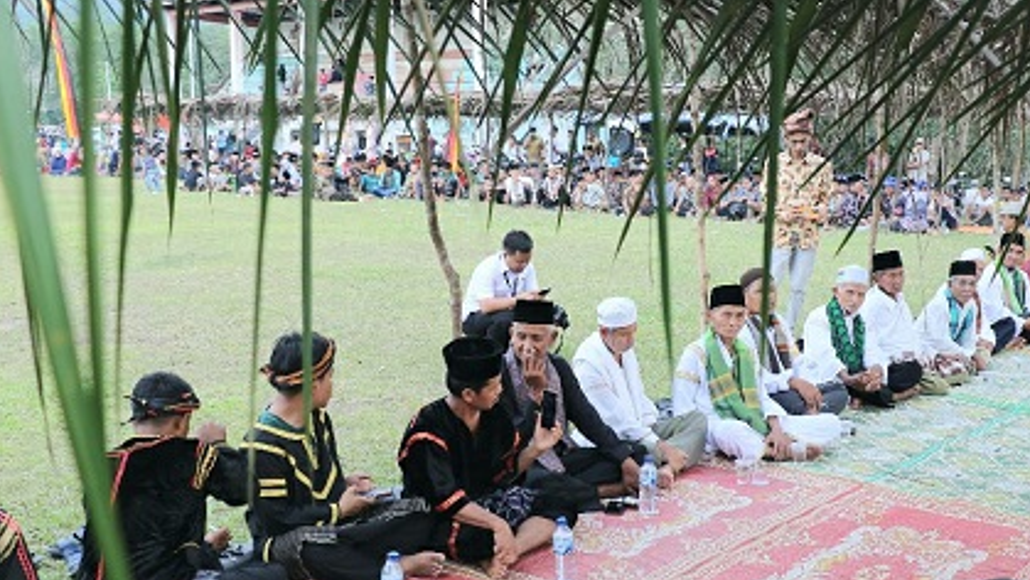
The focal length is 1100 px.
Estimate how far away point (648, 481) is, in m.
4.24
